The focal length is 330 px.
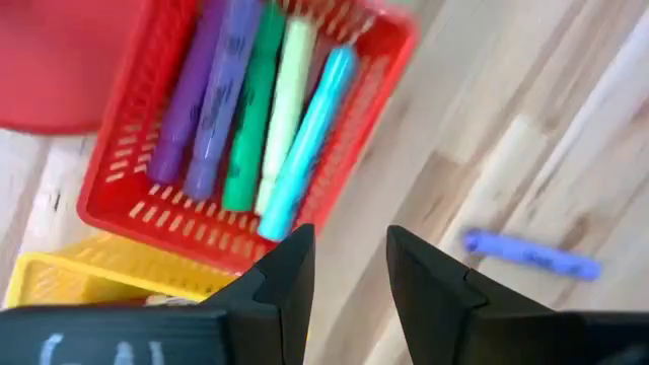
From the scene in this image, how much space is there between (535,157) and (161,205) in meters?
0.256

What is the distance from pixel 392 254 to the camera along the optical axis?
0.098 metres

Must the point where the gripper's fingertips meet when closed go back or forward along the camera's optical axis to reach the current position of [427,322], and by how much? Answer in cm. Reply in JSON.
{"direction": "back", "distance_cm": 3.4}

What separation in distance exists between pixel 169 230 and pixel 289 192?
0.217 ft

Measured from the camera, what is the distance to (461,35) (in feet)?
0.678

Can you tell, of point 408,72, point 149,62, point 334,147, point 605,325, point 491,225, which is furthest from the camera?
point 491,225

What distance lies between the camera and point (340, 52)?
0.593 feet

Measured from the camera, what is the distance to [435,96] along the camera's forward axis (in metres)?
0.216

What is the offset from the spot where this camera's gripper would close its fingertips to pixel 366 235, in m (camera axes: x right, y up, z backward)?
(0.019, -0.018, -0.131)

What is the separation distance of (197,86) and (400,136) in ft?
0.422

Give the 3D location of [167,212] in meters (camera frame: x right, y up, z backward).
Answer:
(-0.088, -0.015, -0.180)

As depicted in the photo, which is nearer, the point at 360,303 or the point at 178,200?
the point at 178,200

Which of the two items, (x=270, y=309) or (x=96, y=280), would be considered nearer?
(x=270, y=309)

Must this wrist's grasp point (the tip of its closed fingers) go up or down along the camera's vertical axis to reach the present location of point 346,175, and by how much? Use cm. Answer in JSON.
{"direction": "up", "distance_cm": 2.4}

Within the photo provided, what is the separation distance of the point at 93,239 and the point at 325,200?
0.142 m

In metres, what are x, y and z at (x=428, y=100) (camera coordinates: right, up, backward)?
(0.067, 0.056, -0.216)

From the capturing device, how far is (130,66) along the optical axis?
0.459ft

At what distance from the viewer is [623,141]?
24.7 cm

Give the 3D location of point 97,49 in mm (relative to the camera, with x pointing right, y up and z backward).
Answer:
(-111, 66, -158)

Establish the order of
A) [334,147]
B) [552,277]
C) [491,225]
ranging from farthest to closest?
[552,277]
[491,225]
[334,147]

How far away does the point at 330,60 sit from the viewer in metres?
0.183

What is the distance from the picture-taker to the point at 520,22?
0.687 ft

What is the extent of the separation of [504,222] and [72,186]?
0.301m

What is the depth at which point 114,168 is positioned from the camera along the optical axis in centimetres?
16.1

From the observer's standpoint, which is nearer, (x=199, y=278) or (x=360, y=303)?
(x=199, y=278)

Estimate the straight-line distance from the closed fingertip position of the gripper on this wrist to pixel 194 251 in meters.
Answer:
0.097

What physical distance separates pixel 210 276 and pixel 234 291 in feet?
0.461
